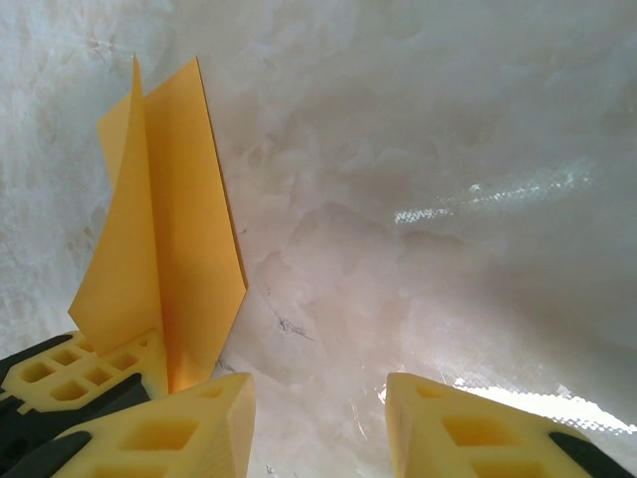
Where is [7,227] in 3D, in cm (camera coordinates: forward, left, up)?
(35.2, 28.3, 1.4)

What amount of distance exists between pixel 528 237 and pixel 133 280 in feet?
0.490

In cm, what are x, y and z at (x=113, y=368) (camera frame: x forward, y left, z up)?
(15.4, 8.1, -5.0)

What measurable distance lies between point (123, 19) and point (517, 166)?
0.187m

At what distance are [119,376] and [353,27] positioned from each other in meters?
0.150

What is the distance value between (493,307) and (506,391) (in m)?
0.024

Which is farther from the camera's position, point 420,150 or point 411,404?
point 420,150

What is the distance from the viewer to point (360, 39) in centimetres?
11.4

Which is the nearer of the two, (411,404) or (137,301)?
(411,404)

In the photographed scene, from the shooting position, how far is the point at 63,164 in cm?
25.3

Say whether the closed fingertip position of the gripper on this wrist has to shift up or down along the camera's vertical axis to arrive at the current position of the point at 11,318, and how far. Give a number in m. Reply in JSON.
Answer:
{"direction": "down", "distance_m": 0.041}

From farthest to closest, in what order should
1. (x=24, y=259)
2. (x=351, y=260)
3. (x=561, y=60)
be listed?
(x=24, y=259) → (x=351, y=260) → (x=561, y=60)

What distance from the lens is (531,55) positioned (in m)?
0.089

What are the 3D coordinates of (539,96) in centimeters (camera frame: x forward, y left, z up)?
(9.0, -5.1, 3.4)

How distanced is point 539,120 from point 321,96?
0.210 feet

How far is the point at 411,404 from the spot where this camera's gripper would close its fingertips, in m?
0.027

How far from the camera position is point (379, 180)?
118 millimetres

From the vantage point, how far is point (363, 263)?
0.127 meters

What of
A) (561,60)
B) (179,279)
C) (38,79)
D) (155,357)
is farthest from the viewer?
(38,79)

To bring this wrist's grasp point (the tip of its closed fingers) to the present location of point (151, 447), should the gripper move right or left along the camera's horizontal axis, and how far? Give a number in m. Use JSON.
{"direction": "left", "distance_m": 0.031}

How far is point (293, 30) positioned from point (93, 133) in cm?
15.3

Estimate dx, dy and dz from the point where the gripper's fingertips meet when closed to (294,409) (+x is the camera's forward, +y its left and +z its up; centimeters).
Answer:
(6.6, 1.1, -3.3)

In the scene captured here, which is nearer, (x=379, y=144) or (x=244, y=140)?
(x=379, y=144)

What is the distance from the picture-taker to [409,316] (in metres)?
0.120

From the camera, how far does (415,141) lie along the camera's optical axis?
0.109m

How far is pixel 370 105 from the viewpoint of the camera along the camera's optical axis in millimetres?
116

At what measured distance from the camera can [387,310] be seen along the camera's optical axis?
0.125 metres
